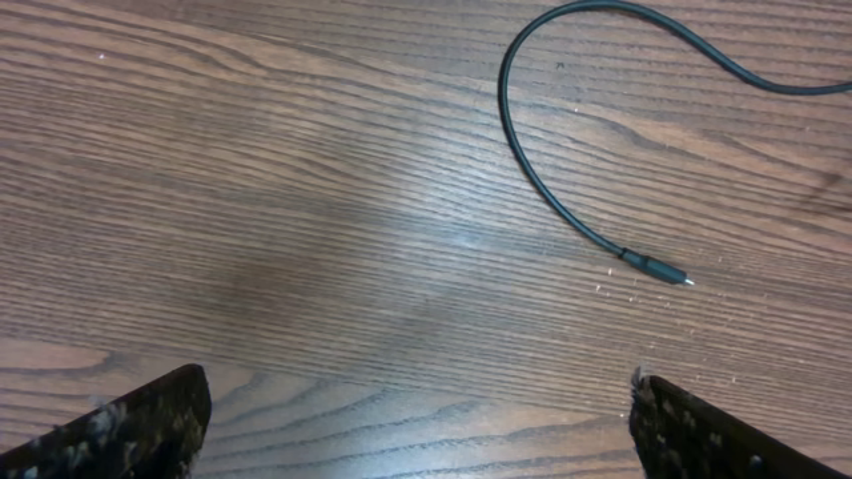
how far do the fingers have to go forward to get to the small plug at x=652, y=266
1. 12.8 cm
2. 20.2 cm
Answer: 1.
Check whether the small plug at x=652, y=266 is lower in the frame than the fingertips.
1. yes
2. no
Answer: 2.
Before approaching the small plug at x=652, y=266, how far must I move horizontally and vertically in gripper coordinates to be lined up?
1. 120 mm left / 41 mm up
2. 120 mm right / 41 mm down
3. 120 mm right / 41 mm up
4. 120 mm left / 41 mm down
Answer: 2.
